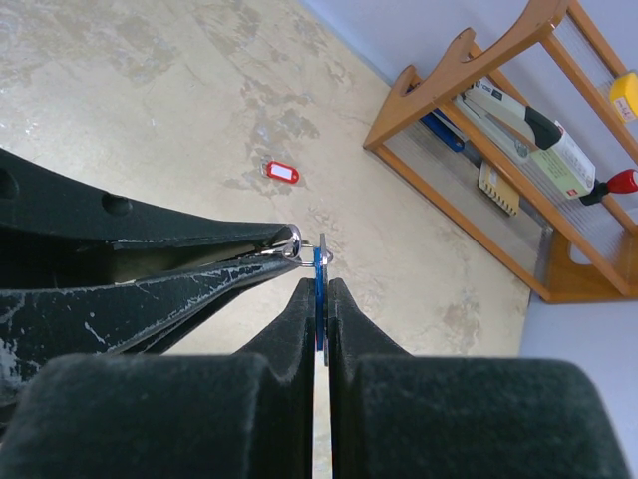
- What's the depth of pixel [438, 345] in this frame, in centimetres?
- 60.0 centimetres
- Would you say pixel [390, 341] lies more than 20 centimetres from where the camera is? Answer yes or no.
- no
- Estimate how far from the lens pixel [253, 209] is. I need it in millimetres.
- 500 millimetres
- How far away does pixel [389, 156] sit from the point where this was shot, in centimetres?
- 61.1 centimetres
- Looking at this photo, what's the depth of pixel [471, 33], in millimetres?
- 524 millimetres
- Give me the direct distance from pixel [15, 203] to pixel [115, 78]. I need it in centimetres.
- 44.3 centimetres
